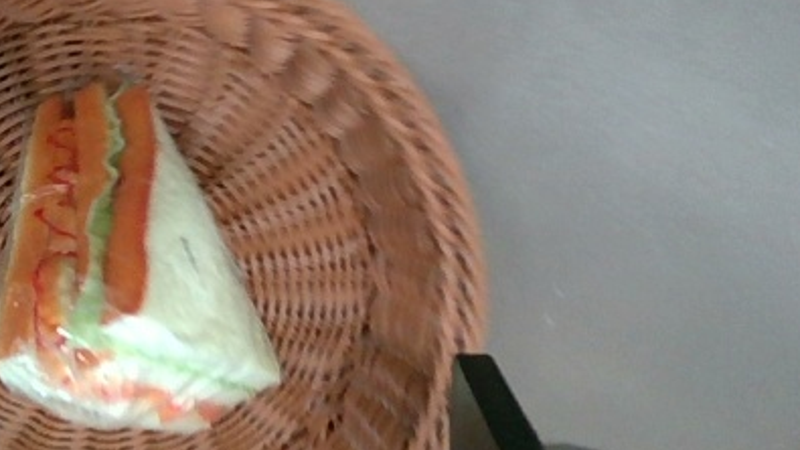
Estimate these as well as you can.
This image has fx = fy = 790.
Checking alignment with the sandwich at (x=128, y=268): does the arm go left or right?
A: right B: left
B
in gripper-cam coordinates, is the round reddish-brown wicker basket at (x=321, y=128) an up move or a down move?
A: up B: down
A
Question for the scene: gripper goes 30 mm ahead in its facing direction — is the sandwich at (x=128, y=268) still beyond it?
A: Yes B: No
A
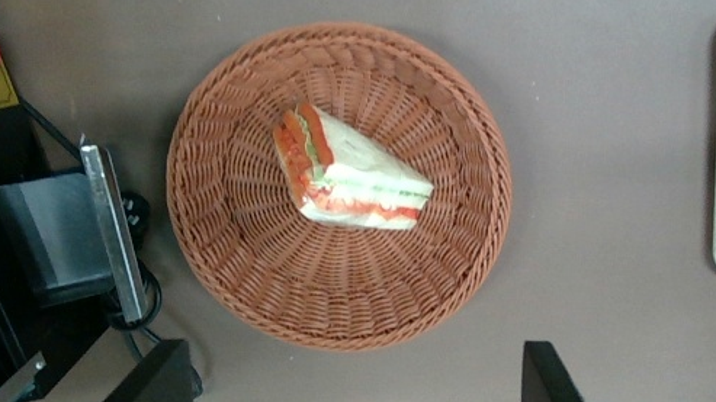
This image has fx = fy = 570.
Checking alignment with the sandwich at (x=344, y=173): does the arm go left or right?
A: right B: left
B
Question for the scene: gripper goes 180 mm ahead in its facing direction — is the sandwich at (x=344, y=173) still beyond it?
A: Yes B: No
A
